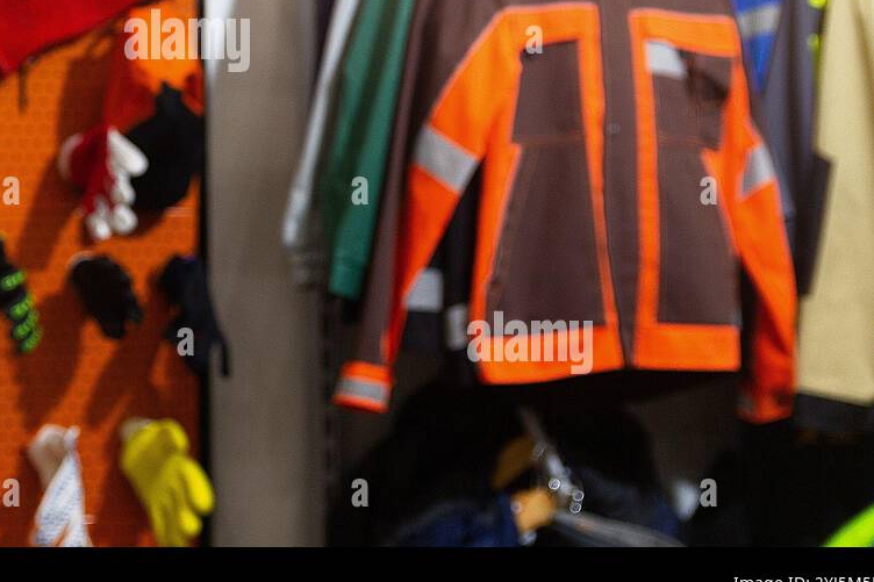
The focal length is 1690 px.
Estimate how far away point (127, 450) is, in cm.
253.8
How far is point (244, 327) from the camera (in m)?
2.69
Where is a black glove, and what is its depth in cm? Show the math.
Pixel: (166, 152)
Edges: (157, 209), (177, 91)
Size in pixels = sqrt((177 - 157)**2 + (209 - 91)**2) = 120 px
True size ~ 17.8 cm
Distance from the camera = focal length * true size / size in pixels = 1690 * 17.8 / 120 = 250.7 cm
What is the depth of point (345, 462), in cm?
268.3
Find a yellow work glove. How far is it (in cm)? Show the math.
Pixel: (166, 479)
Edges: (141, 419), (191, 540)
Size in pixels = sqrt((191 - 141)**2 + (540 - 419)**2) = 131 px
True size ~ 19.6 cm
Distance from the camera = focal length * true size / size in pixels = 1690 * 19.6 / 131 = 252.9 cm
